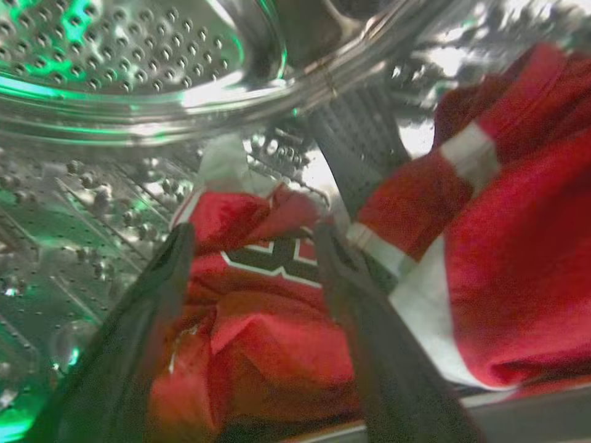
The camera depth at the clothes at (531, 246) is 0.13 m.
The 3D distance between the point at (473, 311) and the clothes at (531, 246) comes to 0.03 m.
The point at (494, 230) lies at roughly 0.14 m from the camera.
The distance from the camera to the point at (477, 379) is 0.12 m.
